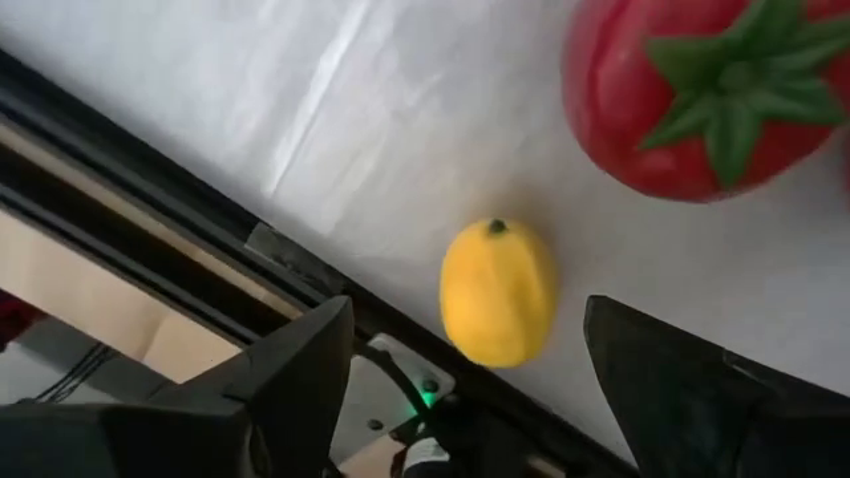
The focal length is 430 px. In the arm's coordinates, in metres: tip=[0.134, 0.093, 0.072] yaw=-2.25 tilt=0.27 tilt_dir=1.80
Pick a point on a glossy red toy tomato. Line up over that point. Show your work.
Glossy red toy tomato: at (707, 80)
Where the gripper would land: (488, 180)
Gap right in the picture ≈ 0.047 m
Gap up in the picture ≈ 0.055 m
Picture right, in the arm's axes = (cos(yaw), sin(yaw)) = (cos(-2.25), sin(-2.25)) = (-0.628, -0.778)
Picture up, in the arm's axes = (-sin(yaw), cos(yaw)) = (0.778, -0.628)
Move = gap right · picture right + gap up · picture up = 0.047 · (-0.628, -0.778) + 0.055 · (0.778, -0.628) = (0.013, -0.071) m
Target = tip + move = (0.134, 0.093) + (0.013, -0.071) = (0.147, 0.022) m
Distance to move = √(0.013² + (-0.071)²) = 0.072 m
Lined up already (within 0.02 m)? 0.072 ≥ 0.02, so no
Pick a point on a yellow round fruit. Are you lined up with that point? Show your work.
Yellow round fruit: at (500, 274)
Where the gripper would land: (488, 180)
Gap right in the picture ≈ 0.007 m
Gap up in the picture ≈ -0.021 m
Picture right, in the arm's axes = (cos(yaw), sin(yaw)) = (cos(-2.25), sin(-2.25)) = (-0.628, -0.778)
Picture up, in the arm's axes = (-sin(yaw), cos(yaw)) = (0.778, -0.628)
Move = gap right · picture right + gap up · picture up = 0.007 · (-0.628, -0.778) + (-0.021) · (0.778, -0.628) = (-0.021, 0.008) m
Target = tip + move = (0.134, 0.093) + (-0.021, 0.008) = (0.113, 0.101) m
Distance to move = √((-0.021)² + 0.008²) = 0.022 m
Lined up (within 0.02 m)? 0.022 ≥ 0.02, so no
